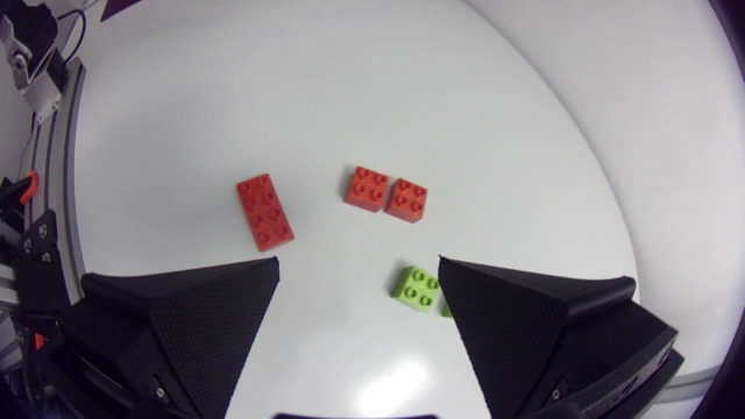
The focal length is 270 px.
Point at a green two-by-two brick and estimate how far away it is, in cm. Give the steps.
Pixel: (417, 290)
Edges: (409, 305), (426, 272)
Span in the image = sqrt((426 - 409)^2 + (305 - 272)^2) = 37 px
Physical span: about 3.0 cm
Distance from the camera = focal length * physical span / span in the image = 270 * 3.0 / 37 = 21.9 cm
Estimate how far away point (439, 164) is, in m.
0.287
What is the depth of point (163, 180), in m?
0.200
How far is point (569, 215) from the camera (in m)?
0.330
